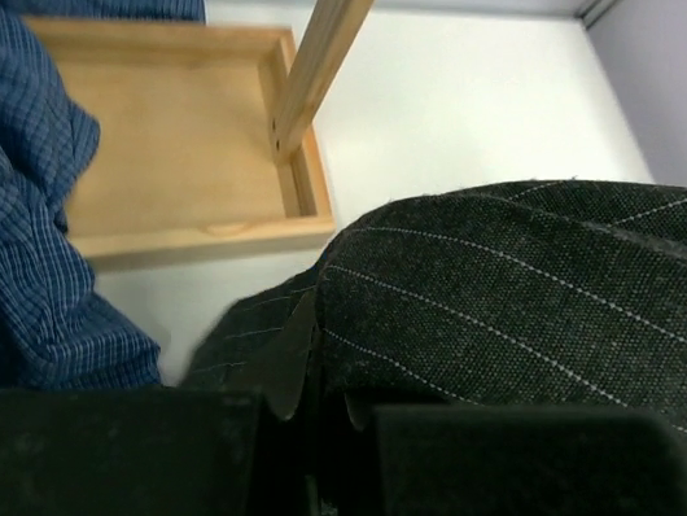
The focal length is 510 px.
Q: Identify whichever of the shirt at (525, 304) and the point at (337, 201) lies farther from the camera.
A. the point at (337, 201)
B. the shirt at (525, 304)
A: A
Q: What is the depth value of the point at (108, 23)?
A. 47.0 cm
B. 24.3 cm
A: A
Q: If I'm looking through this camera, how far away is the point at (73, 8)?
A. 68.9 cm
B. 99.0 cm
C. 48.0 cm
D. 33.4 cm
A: C
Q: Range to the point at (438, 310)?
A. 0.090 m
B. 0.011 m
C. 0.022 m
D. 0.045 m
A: A
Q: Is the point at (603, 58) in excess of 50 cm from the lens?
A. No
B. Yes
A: B
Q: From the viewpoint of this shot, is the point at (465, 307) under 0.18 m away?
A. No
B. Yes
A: B
